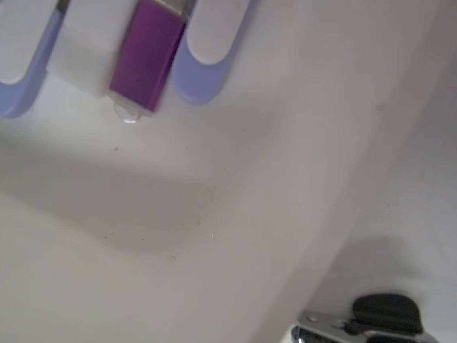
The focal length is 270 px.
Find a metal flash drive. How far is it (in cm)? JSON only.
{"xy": [161, 17], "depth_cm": 9.5}
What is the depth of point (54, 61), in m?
0.10
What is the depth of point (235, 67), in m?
0.10
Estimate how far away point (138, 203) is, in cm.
11.4
